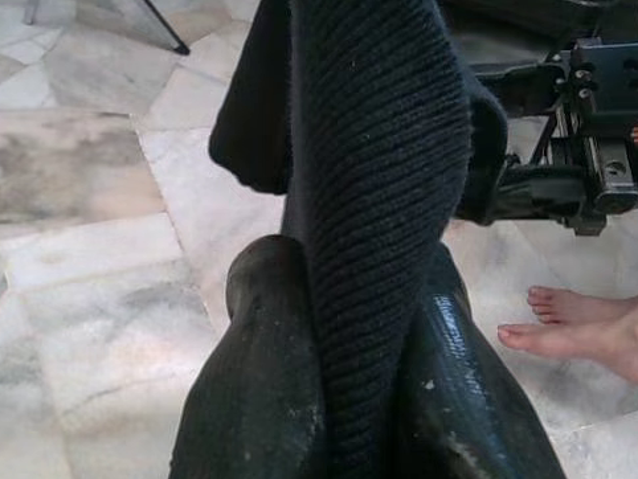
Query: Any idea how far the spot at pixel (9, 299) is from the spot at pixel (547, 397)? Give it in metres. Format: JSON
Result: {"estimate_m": 0.917}
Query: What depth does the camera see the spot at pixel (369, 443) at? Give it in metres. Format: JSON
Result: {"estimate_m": 0.060}
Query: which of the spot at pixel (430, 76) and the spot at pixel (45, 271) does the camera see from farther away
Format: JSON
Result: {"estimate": "spot at pixel (45, 271)"}
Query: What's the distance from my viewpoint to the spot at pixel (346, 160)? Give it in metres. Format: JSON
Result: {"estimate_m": 0.062}
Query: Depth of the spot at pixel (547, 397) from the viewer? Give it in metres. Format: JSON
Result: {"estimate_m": 0.882}
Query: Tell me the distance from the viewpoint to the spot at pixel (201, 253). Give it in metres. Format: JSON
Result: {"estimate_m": 0.971}
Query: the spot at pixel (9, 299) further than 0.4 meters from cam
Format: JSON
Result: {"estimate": true}
